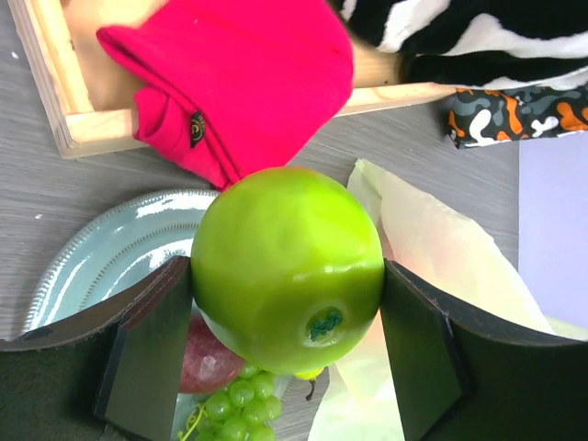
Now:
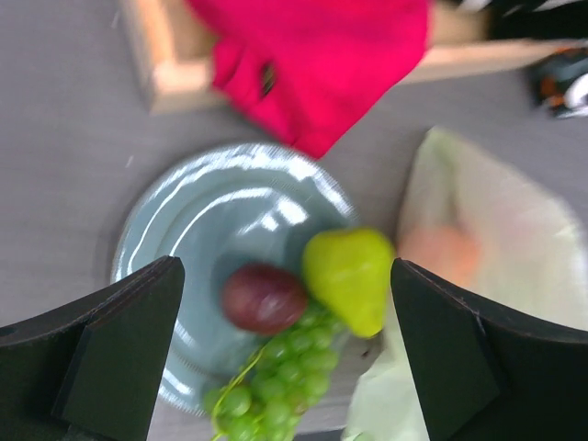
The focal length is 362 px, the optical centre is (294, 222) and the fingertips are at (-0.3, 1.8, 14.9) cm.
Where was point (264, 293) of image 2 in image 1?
[203, 352]
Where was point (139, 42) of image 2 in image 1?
[46, 87]
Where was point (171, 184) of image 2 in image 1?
[92, 239]
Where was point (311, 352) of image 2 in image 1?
[254, 403]
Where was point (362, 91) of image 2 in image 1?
[291, 135]
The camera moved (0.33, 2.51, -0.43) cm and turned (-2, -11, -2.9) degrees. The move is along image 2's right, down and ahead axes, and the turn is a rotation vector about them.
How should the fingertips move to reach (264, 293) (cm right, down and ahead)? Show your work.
Same point in image 1: (203, 352)
Lens distortion: small
With the camera's turn undone = (203, 352) rotated by (2, 11, 2.9) degrees = (269, 331)
Disparity in y = 331 − 293 = 38 px
Pixels from centre = 331 − 222 = 109 px
Depth = (focal length × move down − pixels from centre × move ahead) ÷ disparity = (362 × 2.51 − 109 × (-0.43)) ÷ 38 = (908.62 − (-46.87)) ÷ 38 = 955.49 ÷ 38 = 25.1 cm
Right of the camera = (x − centre x) × depth ÷ focal length = (264 − 294) × 25.1 ÷ 362 = -2.1 cm
Down from the camera = (y − centre y) × depth ÷ focal length = (293 − 222) × 25.1 ÷ 362 = 4.9 cm
Offset = (right, down, depth) − fingertips = (-2.1, 4.9, 25.1) − (-0.3, 1.8, 14.9) = (-1.8, 3.1, 10.2) cm
If I closed now, would that point be between the fingertips? no
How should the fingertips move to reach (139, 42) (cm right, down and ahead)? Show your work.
Same point in image 1: (46, 87)
Lens distortion: small
With the camera's turn undone = (46, 87) rotated by (2, 11, 2.9) degrees = (141, 77)
Disparity in y = 77 − 42 = 35 px
Pixels from centre = 77 − 222 = -145 px
Depth = (focal length × move down − pixels from centre × move ahead) ÷ disparity = (362 × 2.51 − (-145) × (-0.43)) ÷ 35 = (908.62 − 62.35) ÷ 35 = 846.27 ÷ 35 = 24.2 cm
Right of the camera ≈ -10.6 cm
Down from the camera ≈ -12.2 cm
Offset = (right, down, depth) − fingertips = (-10.6, -12.2, 24.2) − (-0.3, 1.8, 14.9) = (-10.3, -14.0, 9.3) cm
If I closed now, would that point be between the fingertips? no
